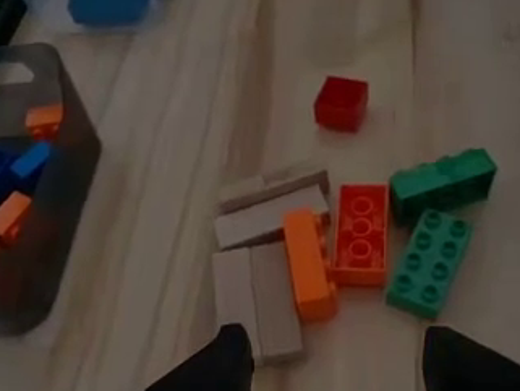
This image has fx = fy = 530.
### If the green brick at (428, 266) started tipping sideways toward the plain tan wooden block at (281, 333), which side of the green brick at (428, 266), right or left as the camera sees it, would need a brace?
left

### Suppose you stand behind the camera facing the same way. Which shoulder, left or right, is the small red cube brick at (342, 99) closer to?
right

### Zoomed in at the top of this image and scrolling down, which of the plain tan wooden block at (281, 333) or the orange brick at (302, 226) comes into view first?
the orange brick

